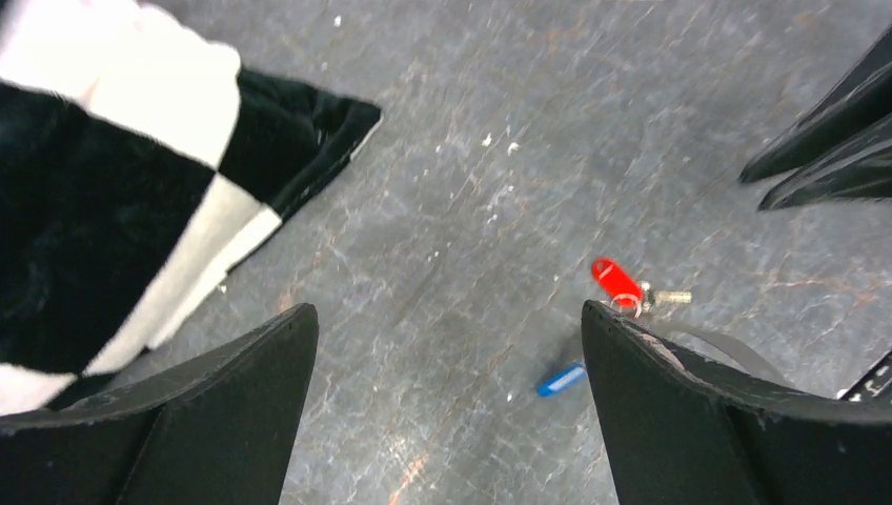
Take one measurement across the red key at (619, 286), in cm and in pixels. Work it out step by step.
Real size ≈ 5.0 cm
Opposite edges: (594, 261), (637, 304)
Size in the image = √((637 − 594)² + (304 − 261)²) = 61 px
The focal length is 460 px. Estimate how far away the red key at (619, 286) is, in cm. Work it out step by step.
Depth = focal length × real size / size in the image = 460 × 5.0 / 61 = 37.7 cm
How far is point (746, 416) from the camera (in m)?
0.066
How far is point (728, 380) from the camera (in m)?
0.084
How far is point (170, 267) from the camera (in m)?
0.311
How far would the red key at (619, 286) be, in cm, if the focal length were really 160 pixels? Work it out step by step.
Depth = focal length × real size / size in the image = 160 × 5.0 / 61 = 13.1 cm
